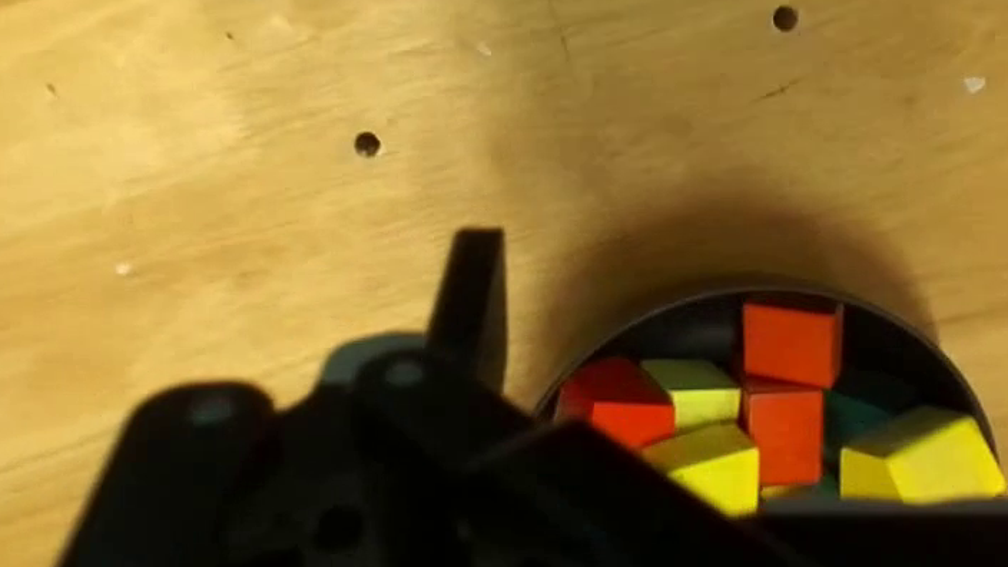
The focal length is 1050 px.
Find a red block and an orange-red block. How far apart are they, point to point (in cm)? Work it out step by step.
Red block: pixel (614, 395), depth ≈ 37.6 cm
Orange-red block: pixel (793, 331), depth ≈ 37.5 cm
Gap in the image plane ≈ 6.8 cm
Depth gap = 37.6 - 37.5 = 0.1 cm
Distance = √(gap in the image plane² + depth gap²) = √(6.8² + 0.1²) = 6.8 cm
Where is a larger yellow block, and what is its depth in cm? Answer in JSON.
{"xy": [698, 385], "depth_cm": 38.3}
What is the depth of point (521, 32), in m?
0.380
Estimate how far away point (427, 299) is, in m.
0.402
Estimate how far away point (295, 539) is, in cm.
11.1
